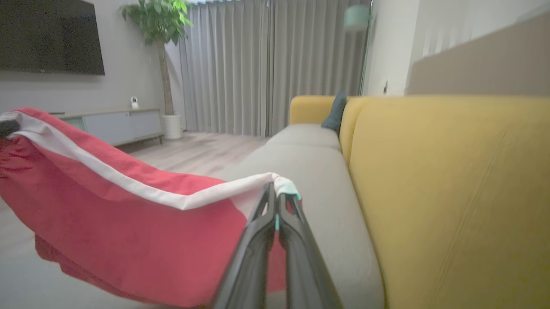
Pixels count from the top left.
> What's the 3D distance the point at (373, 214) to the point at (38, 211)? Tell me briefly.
Around 0.7 m, point to point.
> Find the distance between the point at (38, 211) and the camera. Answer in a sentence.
I'd say 0.2 m.
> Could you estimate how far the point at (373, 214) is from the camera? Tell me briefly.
About 0.6 m from the camera.
